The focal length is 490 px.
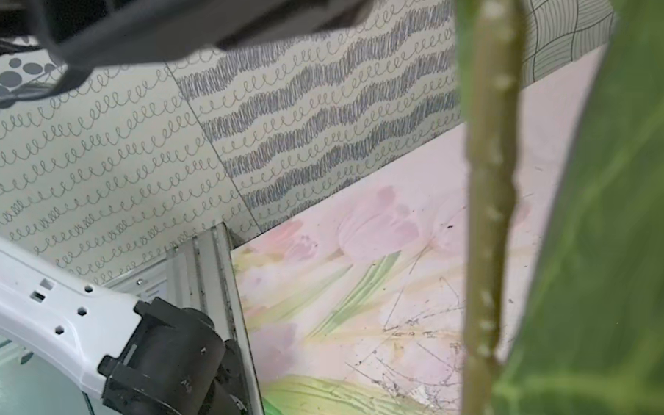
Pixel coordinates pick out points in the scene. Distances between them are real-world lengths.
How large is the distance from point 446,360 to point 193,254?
14.81 inches

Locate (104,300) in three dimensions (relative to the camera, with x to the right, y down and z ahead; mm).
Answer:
(-170, 65, 357)

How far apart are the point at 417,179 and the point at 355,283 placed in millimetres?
158

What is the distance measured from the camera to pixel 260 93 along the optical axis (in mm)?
610

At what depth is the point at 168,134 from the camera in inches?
23.73

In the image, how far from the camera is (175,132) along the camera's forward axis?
60.4 centimetres

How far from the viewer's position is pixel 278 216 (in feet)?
2.33

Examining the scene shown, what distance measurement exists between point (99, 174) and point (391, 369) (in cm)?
41.5

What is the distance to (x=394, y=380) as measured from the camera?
424mm

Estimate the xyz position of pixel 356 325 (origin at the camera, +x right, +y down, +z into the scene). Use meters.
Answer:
(0.024, 0.111, 0.482)

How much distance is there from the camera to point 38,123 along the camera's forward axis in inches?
21.71

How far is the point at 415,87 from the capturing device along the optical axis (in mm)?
670

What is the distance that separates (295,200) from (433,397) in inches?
14.49

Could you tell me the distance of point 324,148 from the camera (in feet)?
2.22

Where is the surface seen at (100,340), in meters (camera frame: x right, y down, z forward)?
(-0.166, 0.089, 0.338)

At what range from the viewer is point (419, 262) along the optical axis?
51.2 centimetres

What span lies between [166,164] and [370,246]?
0.902 feet
